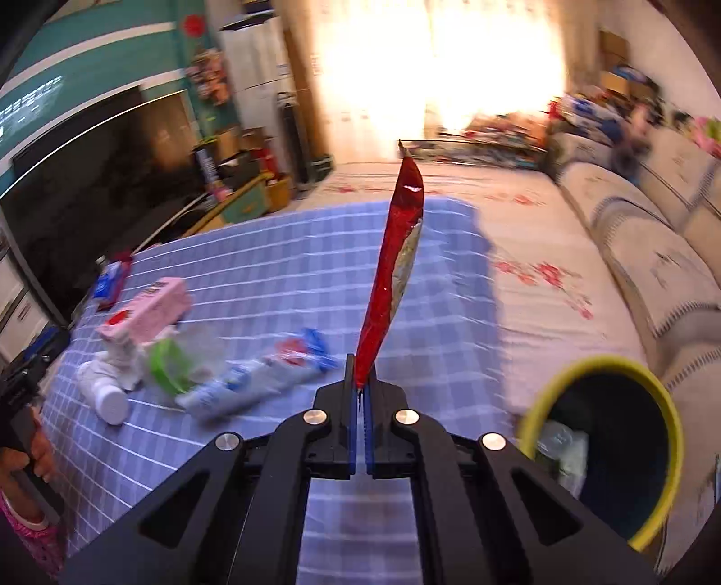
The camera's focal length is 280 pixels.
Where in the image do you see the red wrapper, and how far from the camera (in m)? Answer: (394, 266), 0.10 metres
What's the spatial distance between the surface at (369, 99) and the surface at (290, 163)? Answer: approx. 0.95 metres
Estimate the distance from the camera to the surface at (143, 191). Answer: approx. 1.26 metres
